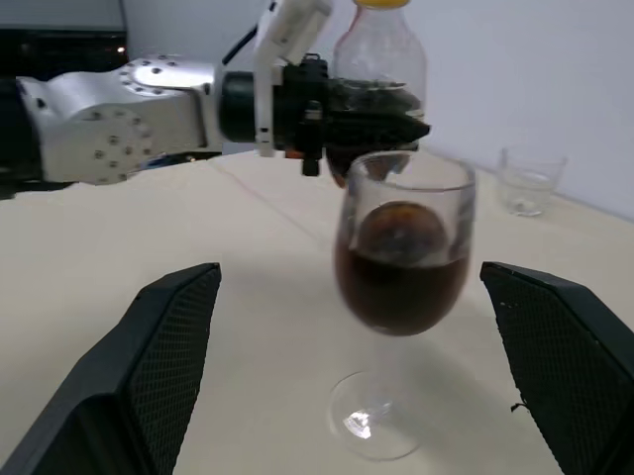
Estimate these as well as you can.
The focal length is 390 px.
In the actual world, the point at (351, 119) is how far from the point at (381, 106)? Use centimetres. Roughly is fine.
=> 2 centimeters
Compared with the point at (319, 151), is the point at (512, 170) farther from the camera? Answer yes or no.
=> Yes
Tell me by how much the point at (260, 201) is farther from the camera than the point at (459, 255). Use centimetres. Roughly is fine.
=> 42 centimeters
